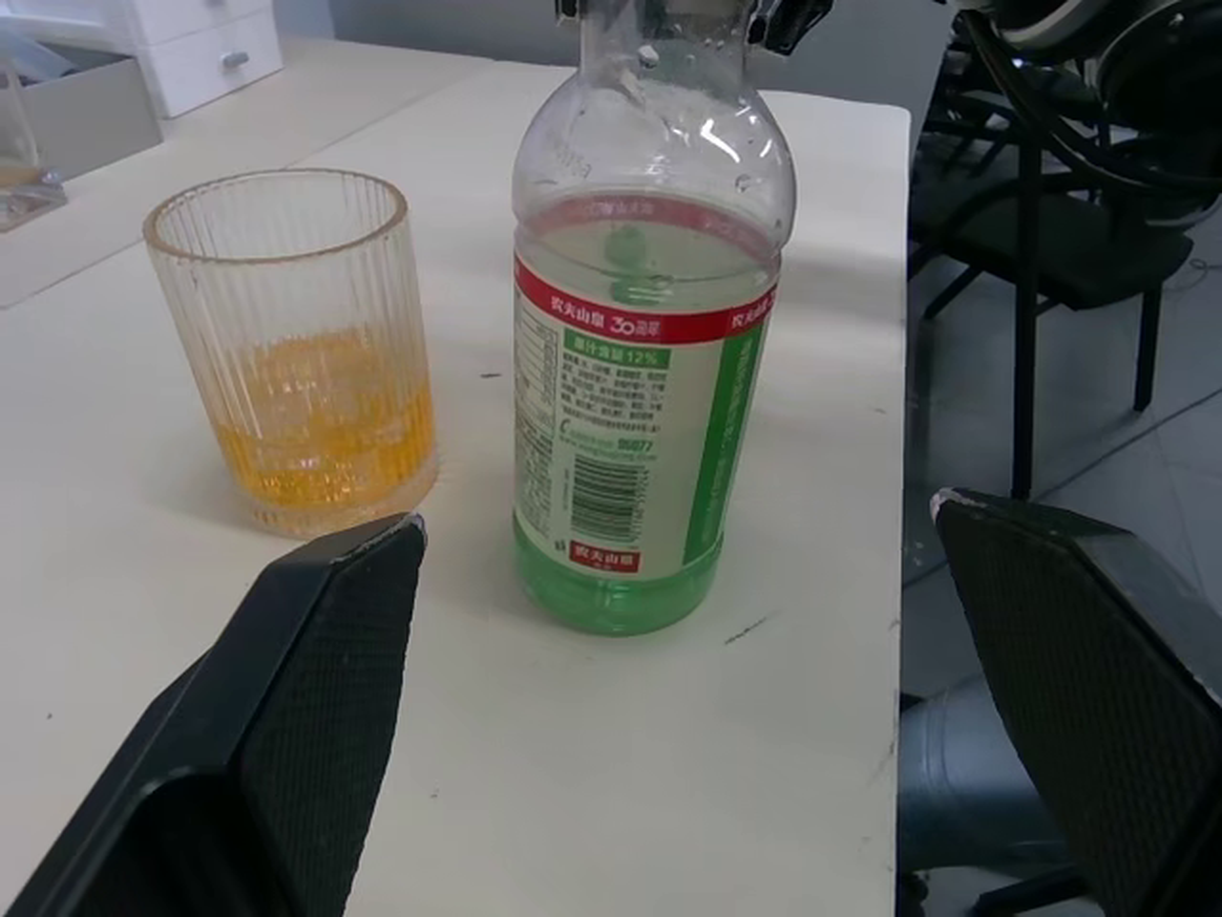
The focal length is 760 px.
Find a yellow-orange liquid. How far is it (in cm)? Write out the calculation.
Position in the image: (327, 409)
Edges: (218, 439), (429, 406)
Apparent size = sqrt((429 - 218)^2 + (439 - 406)^2) = 214 px
Actual size: about 6.4 cm
Distance from the camera = focal length * actual size / apparent size = 760 * 6.4 / 214 = 22.7 cm
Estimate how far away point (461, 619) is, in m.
0.214
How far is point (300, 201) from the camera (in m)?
0.236
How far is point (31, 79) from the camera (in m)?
0.469
